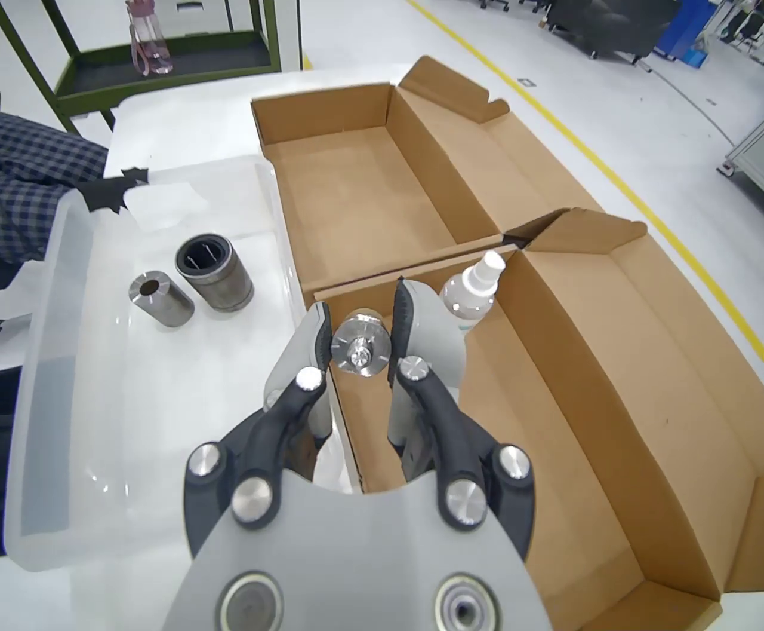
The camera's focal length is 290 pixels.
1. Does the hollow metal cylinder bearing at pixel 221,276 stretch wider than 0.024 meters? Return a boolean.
true
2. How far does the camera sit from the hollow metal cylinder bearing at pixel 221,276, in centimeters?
26.0 centimeters
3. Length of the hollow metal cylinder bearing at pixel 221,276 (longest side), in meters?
0.083 meters
